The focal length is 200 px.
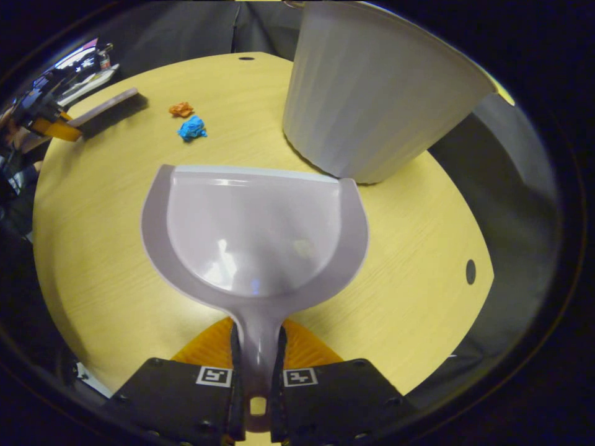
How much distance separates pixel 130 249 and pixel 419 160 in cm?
52.8

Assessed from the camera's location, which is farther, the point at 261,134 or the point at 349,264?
the point at 261,134

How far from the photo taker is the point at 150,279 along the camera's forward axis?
0.152 metres

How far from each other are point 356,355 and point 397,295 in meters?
0.103

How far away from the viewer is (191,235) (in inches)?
6.49

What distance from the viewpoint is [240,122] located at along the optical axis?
0.262 metres

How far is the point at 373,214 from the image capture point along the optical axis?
10.26 inches

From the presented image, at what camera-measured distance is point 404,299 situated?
23.1 centimetres

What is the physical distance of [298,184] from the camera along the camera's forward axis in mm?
211

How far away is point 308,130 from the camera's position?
0.628ft

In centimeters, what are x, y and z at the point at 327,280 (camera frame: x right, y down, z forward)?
(2.8, 5.7, 16.7)

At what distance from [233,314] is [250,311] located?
0.016 m

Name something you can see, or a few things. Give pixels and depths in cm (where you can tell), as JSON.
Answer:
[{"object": "grey garbage bin", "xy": [377, 93]}, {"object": "broom", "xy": [103, 109]}, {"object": "pale purple dustpan", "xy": [253, 232], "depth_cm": 18.4}]

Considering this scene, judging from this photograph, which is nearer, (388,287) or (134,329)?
(134,329)

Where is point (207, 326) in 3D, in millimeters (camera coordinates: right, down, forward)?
(-82, 115, 152)

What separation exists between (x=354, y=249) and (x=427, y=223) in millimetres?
217

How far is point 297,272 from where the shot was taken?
179mm

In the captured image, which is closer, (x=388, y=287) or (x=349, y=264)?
(x=349, y=264)
